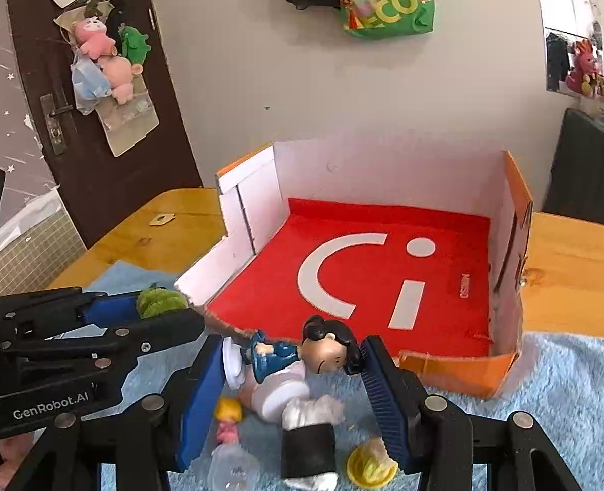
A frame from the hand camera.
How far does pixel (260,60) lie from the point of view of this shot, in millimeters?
1207 millimeters.

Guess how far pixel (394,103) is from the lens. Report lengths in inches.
44.4 inches.

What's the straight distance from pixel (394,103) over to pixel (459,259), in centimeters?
104.2 centimeters.

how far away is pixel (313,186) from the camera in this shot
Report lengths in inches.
15.2 inches.

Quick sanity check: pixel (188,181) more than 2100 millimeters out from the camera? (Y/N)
N.

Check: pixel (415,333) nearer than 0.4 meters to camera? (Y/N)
Y.

